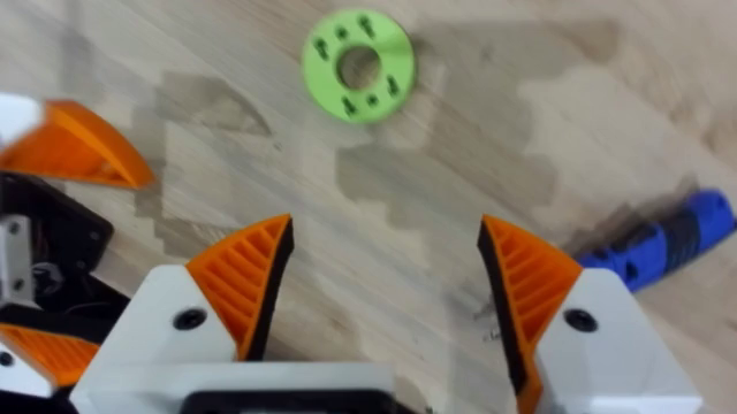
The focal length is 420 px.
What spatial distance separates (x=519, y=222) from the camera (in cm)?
37.6

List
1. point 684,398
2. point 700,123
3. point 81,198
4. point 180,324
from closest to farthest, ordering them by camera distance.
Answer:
1. point 684,398
2. point 180,324
3. point 700,123
4. point 81,198

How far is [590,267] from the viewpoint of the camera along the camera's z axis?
0.35 m

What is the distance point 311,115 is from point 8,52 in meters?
0.28

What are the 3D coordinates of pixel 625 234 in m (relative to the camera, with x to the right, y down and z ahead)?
(0.219, 0.029, 0.366)

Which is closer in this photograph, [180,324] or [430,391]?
[180,324]

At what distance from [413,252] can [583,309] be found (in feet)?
0.91

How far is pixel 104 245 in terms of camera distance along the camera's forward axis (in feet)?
1.37

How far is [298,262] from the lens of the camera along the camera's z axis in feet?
1.36

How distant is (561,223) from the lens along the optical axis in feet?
1.22

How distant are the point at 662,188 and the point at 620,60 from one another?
0.375 feet

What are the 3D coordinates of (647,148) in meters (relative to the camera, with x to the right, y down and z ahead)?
(0.223, -0.043, 0.342)

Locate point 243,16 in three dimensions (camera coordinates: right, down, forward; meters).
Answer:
(-0.106, -0.151, 0.344)

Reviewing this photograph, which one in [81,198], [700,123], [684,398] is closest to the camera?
[684,398]

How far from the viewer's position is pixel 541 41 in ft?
1.07

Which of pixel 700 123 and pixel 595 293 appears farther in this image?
pixel 700 123

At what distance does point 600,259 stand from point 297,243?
10.56 inches

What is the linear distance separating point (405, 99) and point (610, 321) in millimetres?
264

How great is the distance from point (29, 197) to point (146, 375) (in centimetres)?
38.6

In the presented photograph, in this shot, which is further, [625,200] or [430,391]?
[430,391]

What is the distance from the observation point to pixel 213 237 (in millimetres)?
418

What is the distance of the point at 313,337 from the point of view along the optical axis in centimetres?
44.4

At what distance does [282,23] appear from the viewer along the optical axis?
0.34 meters
